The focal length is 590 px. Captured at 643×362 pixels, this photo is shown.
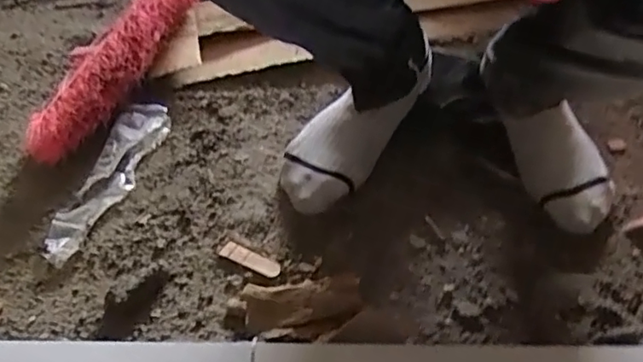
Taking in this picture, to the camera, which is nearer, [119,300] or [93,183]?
[119,300]

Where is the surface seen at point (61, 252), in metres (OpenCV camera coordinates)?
(-0.281, 0.077, 0.634)

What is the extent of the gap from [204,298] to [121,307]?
81 mm

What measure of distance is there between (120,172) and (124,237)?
4.09 inches

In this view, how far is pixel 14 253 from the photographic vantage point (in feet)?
2.124

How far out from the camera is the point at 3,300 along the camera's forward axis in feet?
1.975

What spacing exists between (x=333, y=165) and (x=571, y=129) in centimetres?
30.0

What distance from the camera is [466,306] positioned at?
59.6cm

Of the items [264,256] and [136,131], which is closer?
[264,256]

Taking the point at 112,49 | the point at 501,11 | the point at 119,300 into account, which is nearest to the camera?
the point at 119,300

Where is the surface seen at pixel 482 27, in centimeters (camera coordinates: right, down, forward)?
(26.8, -25.5, 97.7)

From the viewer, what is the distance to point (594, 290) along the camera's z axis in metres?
0.612

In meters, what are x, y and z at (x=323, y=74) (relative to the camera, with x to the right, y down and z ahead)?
(0.003, -0.160, 0.882)

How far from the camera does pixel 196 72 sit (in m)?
0.867

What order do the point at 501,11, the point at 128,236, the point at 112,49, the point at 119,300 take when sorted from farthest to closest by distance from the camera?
the point at 501,11 > the point at 112,49 > the point at 128,236 > the point at 119,300

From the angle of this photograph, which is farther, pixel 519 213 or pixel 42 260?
pixel 519 213

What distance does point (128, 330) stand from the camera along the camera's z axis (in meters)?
0.580

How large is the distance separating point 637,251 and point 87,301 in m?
0.590

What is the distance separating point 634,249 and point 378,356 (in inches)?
12.27

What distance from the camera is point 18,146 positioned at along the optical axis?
0.757 metres

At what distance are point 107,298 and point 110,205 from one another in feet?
0.449

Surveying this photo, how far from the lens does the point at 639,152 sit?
0.781 metres

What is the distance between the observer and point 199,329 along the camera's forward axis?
580mm
